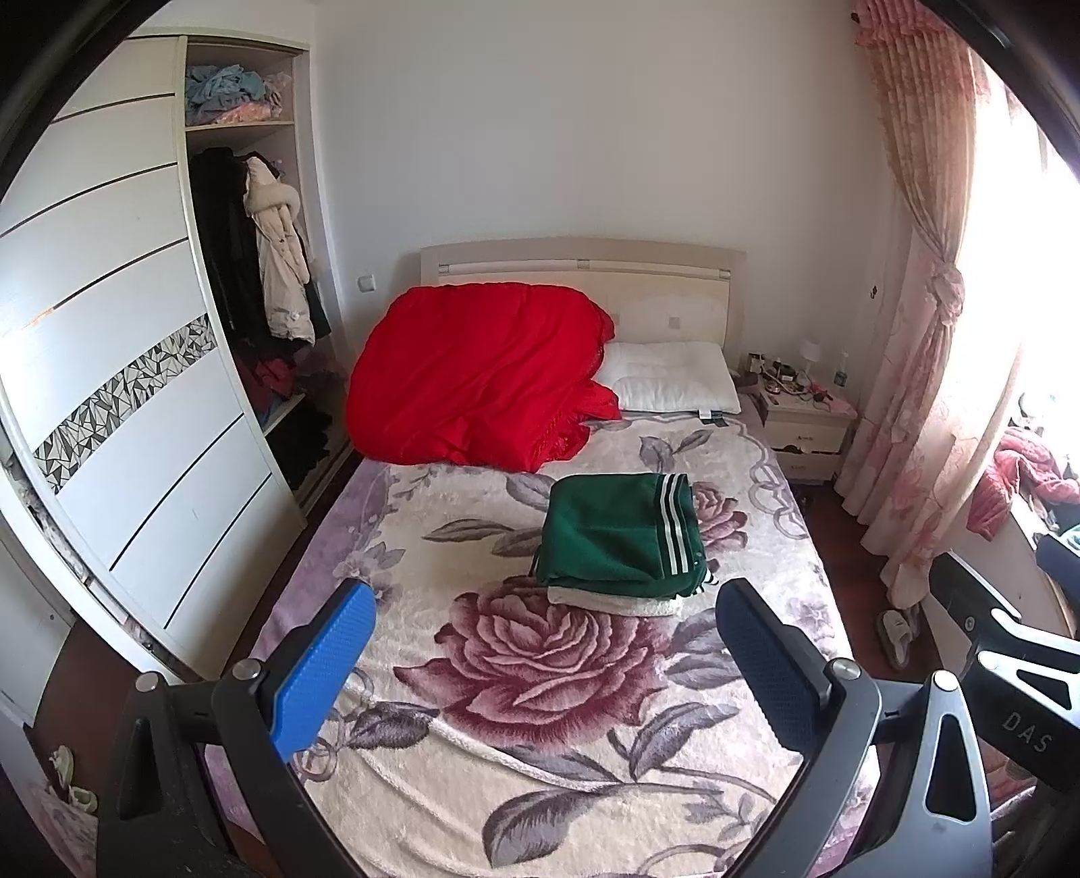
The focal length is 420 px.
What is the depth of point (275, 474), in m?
1.263
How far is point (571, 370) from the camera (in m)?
1.181
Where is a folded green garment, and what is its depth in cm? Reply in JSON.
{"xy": [620, 535], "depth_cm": 66.8}
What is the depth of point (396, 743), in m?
0.515
